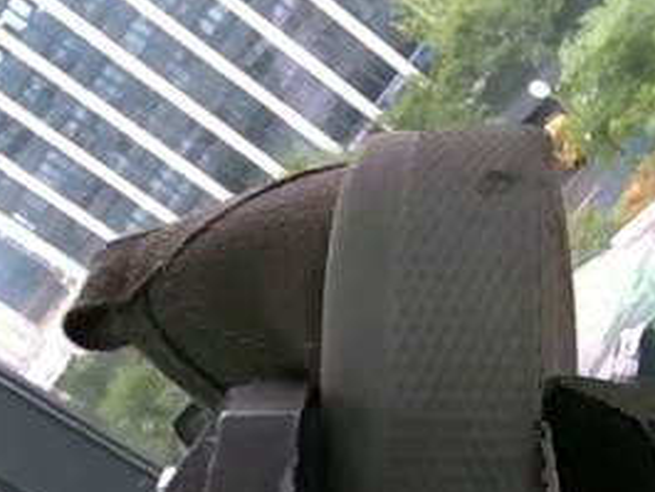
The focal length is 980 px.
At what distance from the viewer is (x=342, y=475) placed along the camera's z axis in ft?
0.307

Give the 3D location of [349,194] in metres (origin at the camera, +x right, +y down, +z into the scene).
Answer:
(0.003, -0.005, 0.106)

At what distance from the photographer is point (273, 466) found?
8.0 cm

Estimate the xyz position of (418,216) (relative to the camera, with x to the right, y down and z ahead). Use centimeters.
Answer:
(1.0, -0.3, 10.3)

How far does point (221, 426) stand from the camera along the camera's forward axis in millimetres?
87

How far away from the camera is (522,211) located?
4.07 inches

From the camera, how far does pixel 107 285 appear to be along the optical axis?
0.424 ft

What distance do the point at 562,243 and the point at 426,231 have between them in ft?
0.084

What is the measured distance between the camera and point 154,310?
0.408 feet

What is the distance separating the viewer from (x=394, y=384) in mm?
97

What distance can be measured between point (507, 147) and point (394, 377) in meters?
0.029

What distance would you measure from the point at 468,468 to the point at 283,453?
0.068 ft

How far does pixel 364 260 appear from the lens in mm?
102

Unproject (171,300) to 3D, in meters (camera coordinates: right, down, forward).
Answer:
(-0.019, 0.007, 0.124)

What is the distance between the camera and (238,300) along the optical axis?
12.1cm
